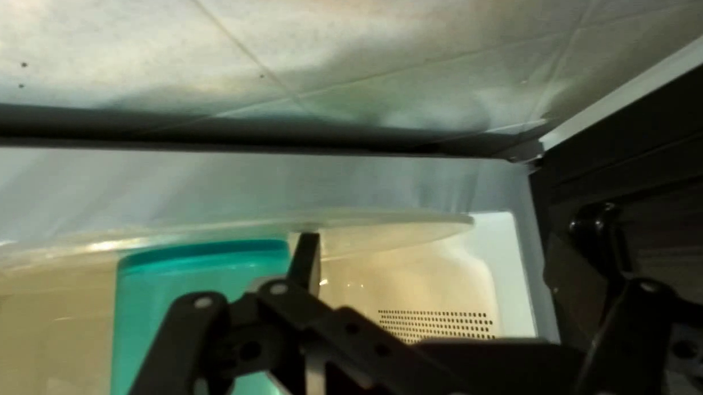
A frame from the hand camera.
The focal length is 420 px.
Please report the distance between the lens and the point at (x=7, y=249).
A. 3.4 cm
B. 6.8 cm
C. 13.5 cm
C.
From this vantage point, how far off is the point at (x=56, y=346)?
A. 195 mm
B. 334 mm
B.
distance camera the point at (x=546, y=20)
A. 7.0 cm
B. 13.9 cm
B.
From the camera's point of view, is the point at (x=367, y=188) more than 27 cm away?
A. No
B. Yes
A.
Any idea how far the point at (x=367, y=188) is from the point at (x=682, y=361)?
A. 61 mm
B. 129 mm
B.
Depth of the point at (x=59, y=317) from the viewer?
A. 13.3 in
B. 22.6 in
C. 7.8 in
A.
